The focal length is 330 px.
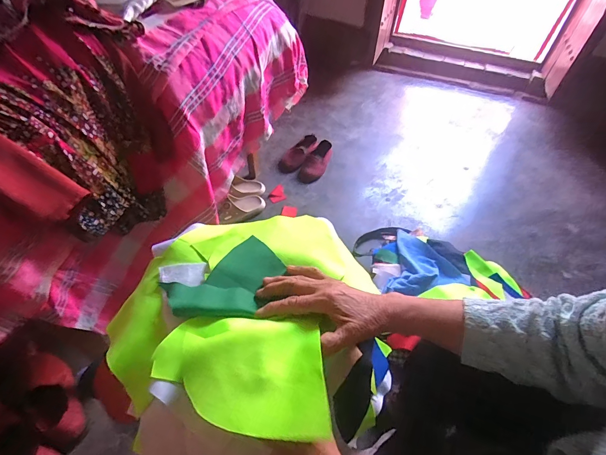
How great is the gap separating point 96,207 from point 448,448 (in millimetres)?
822

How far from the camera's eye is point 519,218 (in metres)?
1.25

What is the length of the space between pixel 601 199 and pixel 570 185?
4.75 inches

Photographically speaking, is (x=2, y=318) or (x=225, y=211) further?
(x=225, y=211)

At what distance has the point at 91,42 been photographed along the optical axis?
55.2 centimetres

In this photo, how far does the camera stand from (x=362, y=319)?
35.8cm

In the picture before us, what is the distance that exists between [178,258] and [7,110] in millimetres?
314

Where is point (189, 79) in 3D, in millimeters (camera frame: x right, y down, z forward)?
(-218, -284, 632)

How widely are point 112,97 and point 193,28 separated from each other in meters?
0.23

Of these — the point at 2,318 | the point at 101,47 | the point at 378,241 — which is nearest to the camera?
the point at 2,318

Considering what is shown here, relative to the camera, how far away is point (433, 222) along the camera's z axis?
3.992 ft

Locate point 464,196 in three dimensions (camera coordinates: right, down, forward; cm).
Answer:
(64.9, -12.4, 132.4)

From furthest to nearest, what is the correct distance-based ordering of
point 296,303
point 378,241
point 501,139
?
point 501,139 → point 378,241 → point 296,303

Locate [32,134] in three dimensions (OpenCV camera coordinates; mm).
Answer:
(-379, -131, 462)

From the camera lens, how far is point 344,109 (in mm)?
1785

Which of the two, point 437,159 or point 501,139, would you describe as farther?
point 501,139

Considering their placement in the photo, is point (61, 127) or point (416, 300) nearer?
point (416, 300)

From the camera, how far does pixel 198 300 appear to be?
392mm

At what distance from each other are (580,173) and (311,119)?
1.27m

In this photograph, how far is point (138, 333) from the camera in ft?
1.25

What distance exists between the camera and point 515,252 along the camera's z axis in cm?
112.2

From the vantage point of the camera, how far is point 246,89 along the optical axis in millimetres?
780

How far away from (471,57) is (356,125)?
1238mm
